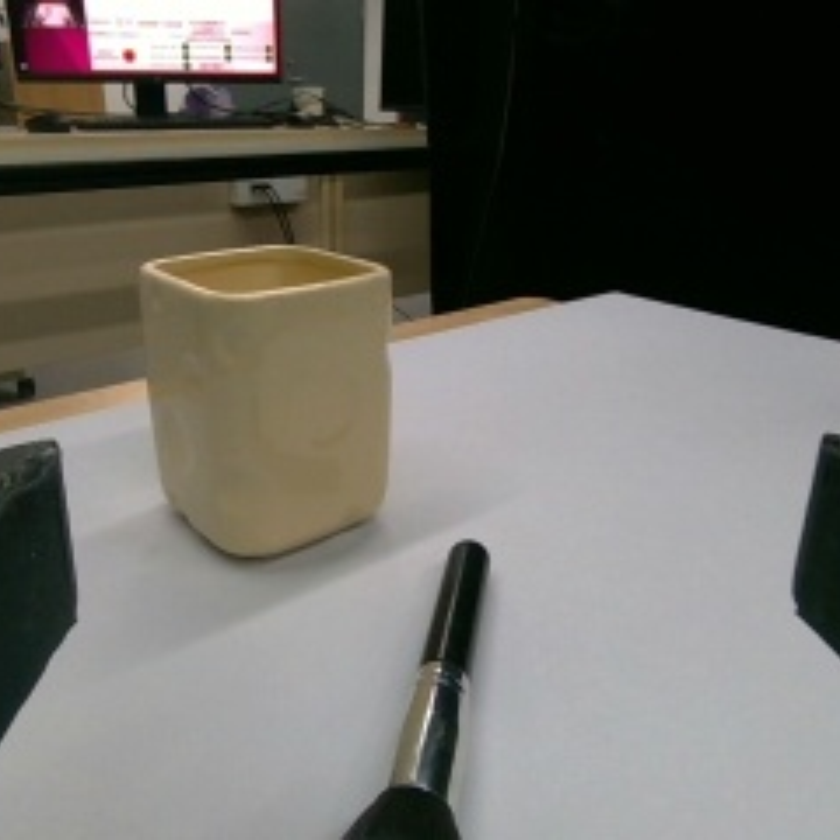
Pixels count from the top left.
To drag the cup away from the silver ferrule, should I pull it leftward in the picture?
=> Yes.
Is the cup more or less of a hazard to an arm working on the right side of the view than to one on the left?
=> Less.
